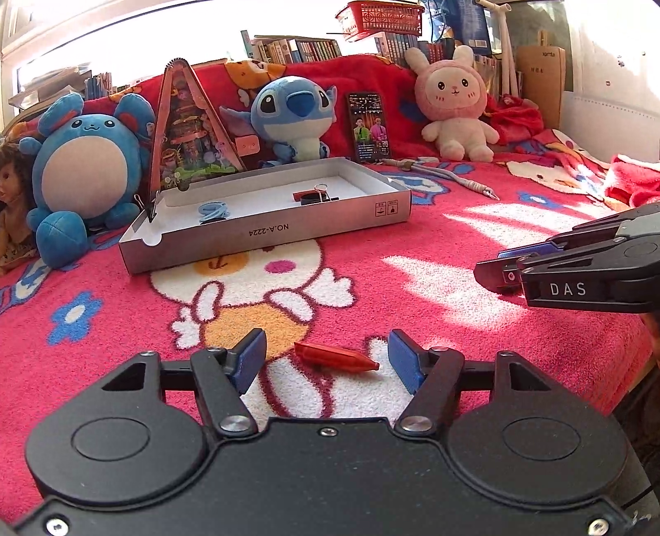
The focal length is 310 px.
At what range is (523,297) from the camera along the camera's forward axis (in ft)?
0.633

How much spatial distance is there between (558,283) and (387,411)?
0.105 metres

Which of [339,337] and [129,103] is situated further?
[129,103]

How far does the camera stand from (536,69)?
55.9 centimetres

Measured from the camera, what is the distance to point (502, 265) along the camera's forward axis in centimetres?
17.8

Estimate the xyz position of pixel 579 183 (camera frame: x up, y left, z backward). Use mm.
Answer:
(142, -468, -416)

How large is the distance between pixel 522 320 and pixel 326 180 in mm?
375

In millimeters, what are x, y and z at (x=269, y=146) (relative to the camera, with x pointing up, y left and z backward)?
(194, 100, -501)

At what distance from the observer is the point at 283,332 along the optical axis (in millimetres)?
183

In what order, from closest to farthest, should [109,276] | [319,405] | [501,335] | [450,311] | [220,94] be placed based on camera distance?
[319,405]
[501,335]
[450,311]
[109,276]
[220,94]

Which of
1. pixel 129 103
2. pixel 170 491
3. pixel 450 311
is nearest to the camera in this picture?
pixel 170 491

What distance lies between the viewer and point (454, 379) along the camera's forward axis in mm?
79

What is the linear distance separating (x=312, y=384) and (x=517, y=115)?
775 mm

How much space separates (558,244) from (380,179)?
0.242 m

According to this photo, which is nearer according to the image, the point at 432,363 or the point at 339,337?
the point at 432,363

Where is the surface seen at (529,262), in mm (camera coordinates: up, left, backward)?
(-2, -114, -147)

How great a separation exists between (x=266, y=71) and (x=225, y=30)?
286 millimetres

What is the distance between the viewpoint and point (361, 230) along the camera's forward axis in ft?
1.015

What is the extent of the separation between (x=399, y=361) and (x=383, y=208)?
0.678ft

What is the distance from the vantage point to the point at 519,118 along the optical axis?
590 millimetres

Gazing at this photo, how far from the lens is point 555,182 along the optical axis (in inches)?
17.05

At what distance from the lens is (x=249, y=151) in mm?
491
